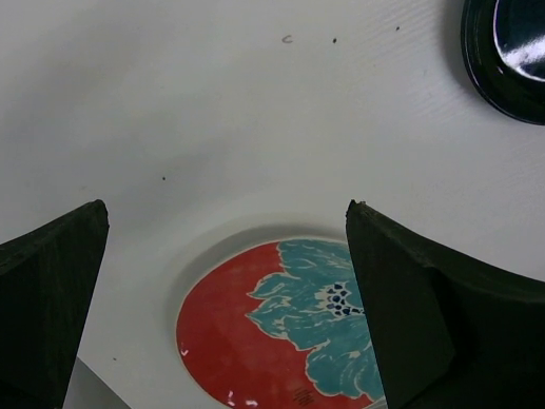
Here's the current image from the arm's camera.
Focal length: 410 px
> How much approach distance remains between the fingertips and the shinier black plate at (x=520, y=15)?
about 15.4 cm
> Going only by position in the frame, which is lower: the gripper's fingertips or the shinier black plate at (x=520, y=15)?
the gripper's fingertips
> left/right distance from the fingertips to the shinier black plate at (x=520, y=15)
18.3 cm to the right
